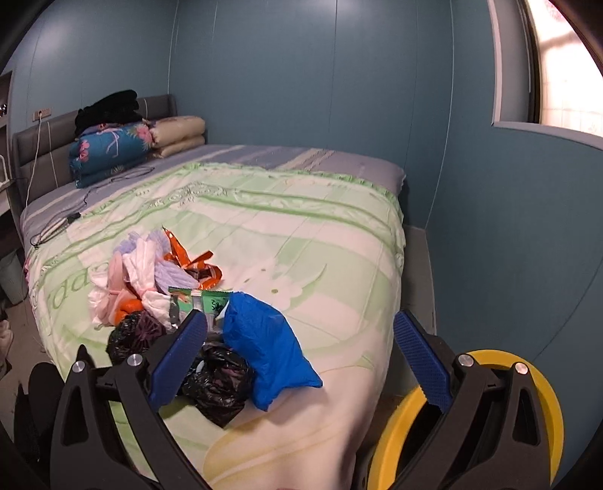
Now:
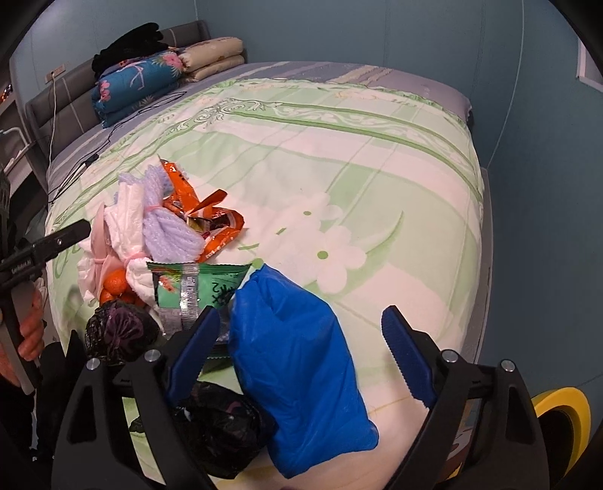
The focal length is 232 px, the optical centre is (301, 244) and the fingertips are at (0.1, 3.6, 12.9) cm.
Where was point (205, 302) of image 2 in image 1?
[207, 310]
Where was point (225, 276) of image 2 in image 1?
[218, 298]
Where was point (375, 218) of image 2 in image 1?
[308, 269]
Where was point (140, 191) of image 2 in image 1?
[153, 246]
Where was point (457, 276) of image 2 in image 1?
[369, 299]
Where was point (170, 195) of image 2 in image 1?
[169, 253]
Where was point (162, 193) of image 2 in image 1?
[162, 251]
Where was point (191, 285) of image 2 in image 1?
[197, 301]
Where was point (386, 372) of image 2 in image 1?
[322, 351]
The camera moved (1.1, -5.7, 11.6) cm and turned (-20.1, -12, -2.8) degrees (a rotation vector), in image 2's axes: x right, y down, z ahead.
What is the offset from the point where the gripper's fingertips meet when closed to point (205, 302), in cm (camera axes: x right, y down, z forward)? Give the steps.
In image 1: (207, 310)
Lens distortion: small
With the camera's turn undone = (207, 310) rotated by (20.1, 12, 2.8) degrees = (261, 222)
Shift in y = 222 - 302 = -80 px
Pixels from centre = 222 - 244 = -22 px
Depth = (focal length * move down - pixels from centre * move ahead) / shift = (232 * (-5.7) - (-22) * 11.6) / (-80) = (-1322.4 - (-255.2)) / (-80) = -1067.2 / (-80) = 13.3 cm
Right of the camera: about -5.9 cm
Down from the camera: about 3.5 cm
Offset = (right, down, depth) - fingertips = (-5.9, 3.5, 13.3) - (0.1, 3.6, 12.9) = (-6.0, -0.1, 0.4) cm
Between the fingers? no
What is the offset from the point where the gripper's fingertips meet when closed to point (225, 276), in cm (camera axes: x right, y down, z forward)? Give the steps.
In image 1: (218, 298)
Lens distortion: small
With the camera's turn undone = (218, 298) rotated by (20.1, 12, 2.8) degrees = (271, 212)
Shift in y = 212 - 276 = -64 px
Pixels from centre = 212 - 244 = -32 px
Depth = (focal length * move down - pixels from centre * move ahead) / shift = (232 * (-5.7) - (-32) * 11.6) / (-64) = (-1322.4 - (-371.2)) / (-64) = -951.2 / (-64) = 14.9 cm
Right of the camera: about -5.0 cm
Down from the camera: about 2.1 cm
Offset = (right, down, depth) - fingertips = (-5.0, 2.1, 14.9) - (0.1, 3.6, 12.9) = (-5.1, -1.5, 2.0) cm
Between the fingers? no
